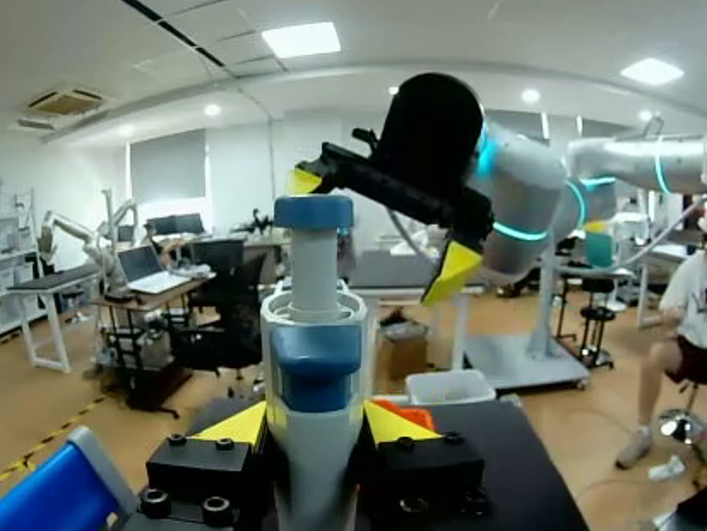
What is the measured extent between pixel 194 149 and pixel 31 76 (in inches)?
128.15

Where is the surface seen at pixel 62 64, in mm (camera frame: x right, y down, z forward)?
(-2369, -1733, 1956)

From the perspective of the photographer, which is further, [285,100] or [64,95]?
[285,100]

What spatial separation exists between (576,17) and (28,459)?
15.344 feet

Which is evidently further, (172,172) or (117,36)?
(172,172)

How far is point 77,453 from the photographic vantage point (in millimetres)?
195

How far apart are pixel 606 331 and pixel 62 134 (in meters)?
6.773

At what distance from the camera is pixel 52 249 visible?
6.845 ft

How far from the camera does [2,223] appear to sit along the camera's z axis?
285.3 centimetres

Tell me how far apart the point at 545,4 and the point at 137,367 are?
3.727 meters

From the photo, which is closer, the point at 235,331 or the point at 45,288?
the point at 235,331

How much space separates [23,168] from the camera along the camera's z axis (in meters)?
3.175

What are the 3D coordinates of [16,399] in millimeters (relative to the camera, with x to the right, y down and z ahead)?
(-2439, 1006, 1663)

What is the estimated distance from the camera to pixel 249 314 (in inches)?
75.05

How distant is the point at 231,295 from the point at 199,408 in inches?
30.01

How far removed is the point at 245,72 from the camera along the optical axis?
3346 millimetres

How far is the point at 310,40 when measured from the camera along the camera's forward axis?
2622 mm

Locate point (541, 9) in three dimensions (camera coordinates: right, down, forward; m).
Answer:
(1.474, -1.887, 1.946)

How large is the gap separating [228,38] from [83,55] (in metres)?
1.257

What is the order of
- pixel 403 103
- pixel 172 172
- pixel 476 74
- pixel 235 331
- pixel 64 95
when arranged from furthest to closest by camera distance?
pixel 172 172 > pixel 476 74 > pixel 64 95 > pixel 235 331 > pixel 403 103

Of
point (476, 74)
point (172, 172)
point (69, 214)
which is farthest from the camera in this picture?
point (172, 172)

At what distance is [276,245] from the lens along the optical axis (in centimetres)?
408.1

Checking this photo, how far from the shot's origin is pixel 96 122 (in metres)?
3.494
